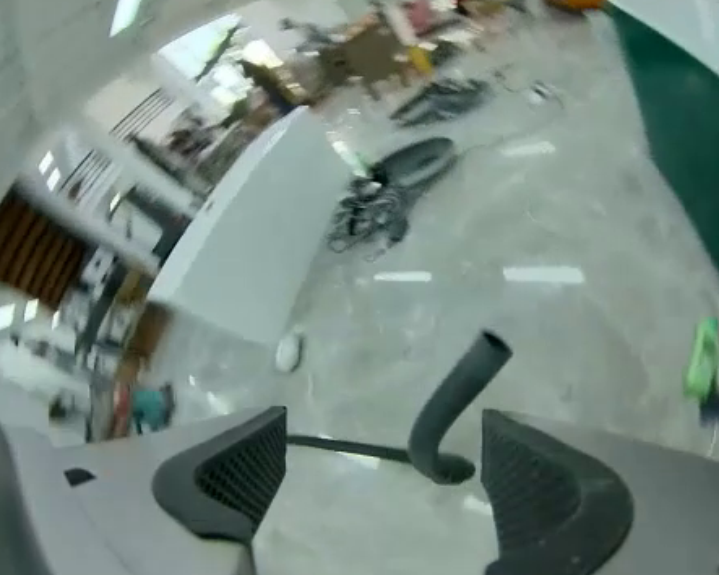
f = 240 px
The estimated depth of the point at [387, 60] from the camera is 199.3 cm.
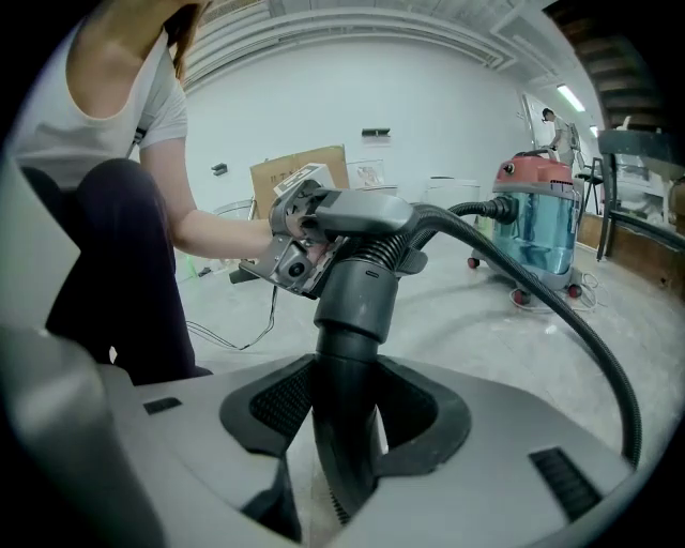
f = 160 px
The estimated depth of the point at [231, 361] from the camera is 34.6 cm.
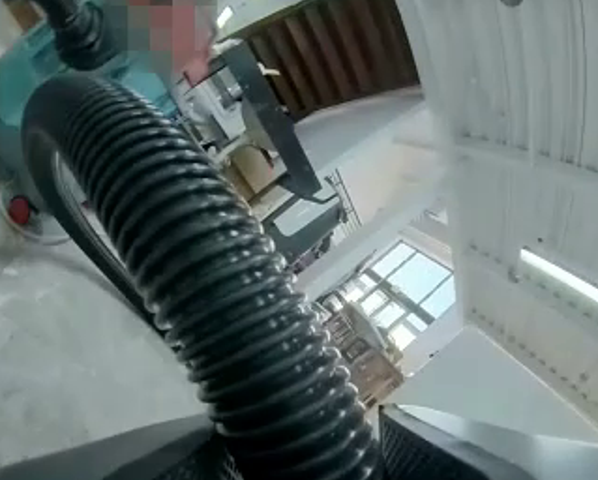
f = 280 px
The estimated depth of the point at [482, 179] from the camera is 307.2 cm.
